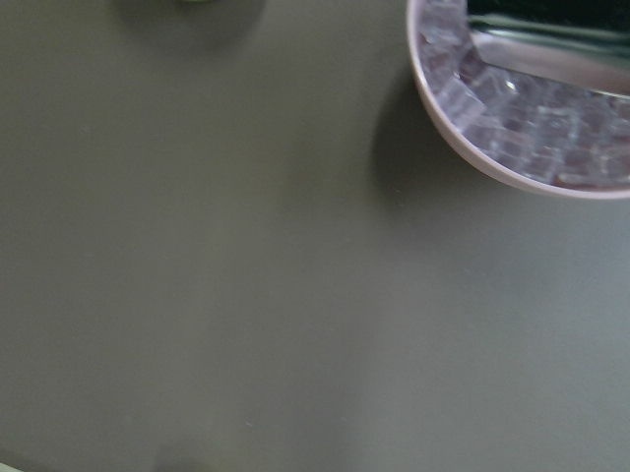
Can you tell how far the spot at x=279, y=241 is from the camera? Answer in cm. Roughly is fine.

Roughly 35 centimeters from the viewpoint.

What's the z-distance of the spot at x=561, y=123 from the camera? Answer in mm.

284 millimeters.

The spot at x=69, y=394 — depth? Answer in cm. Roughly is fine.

Approximately 35 centimeters.

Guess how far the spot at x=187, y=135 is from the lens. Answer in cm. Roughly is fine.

Looks like 36 centimeters.

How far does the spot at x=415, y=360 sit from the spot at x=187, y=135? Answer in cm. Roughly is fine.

Roughly 25 centimeters.

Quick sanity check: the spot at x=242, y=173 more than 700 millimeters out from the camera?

no

